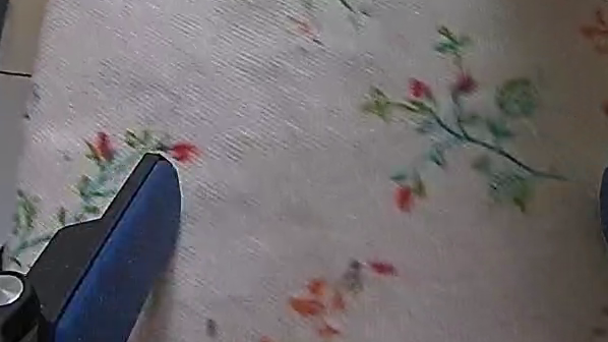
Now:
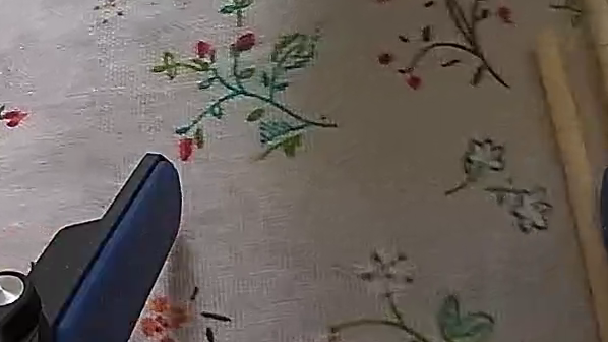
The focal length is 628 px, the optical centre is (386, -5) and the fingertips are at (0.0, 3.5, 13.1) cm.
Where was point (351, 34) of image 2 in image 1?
[574, 83]
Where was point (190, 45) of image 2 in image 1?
[403, 83]
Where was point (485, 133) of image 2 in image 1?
out of view
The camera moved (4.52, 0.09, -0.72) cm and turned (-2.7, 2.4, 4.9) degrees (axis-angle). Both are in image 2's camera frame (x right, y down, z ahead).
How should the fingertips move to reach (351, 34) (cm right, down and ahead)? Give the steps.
Same point in image 1: (574, 83)
Lens distortion: small
With the camera's turn undone = (574, 83) rotated by (2.7, -2.4, -4.9) degrees = (550, 37)
Parallax in x = 550 - 351 = 199 px
Pixels from centre = 550 - 386 = 164 px
Depth = (focal length * move right - pixels from centre * move ahead) / parallax = (628 * 4.52 - 164 * (-0.72)) / 199 = (2838.56 - (-118.08)) / 199 = 2956.64 / 199 = 14.9 cm
Right of the camera = (x - centre x) * depth / focal length = (351 - 386) * 14.9 / 628 = -0.8 cm
Down from the camera = (y - centre y) * depth / focal length = (34 - (-5)) * 14.9 / 628 = 0.9 cm
Offset = (right, down, depth) - fingertips = (-0.8, 0.9, 14.9) - (0.0, 3.5, 13.1) = (-0.8, -2.6, 1.8) cm
Between the fingers? no
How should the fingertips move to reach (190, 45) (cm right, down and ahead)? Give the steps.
Same point in image 1: (403, 83)
Lens distortion: small
With the camera's turn undone = (403, 83) rotated by (2.7, -2.4, -4.9) degrees = (383, 52)
Parallax in x = 383 - 190 = 193 px
Pixels from centre = 383 - 386 = -3 px
Depth = (focal length * move right - pixels from centre * move ahead) / parallax = (628 * 4.52 - (-3) * (-0.72)) / 193 = (2838.56 - 2.16) / 193 = 2836.4 / 193 = 14.7 cm
Right of the camera: about -4.8 cm
Down from the camera: about 1.2 cm
Offset = (right, down, depth) - fingertips = (-4.8, 1.2, 14.7) - (0.0, 3.5, 13.1) = (-4.8, -2.3, 1.6) cm
Between the fingers? no
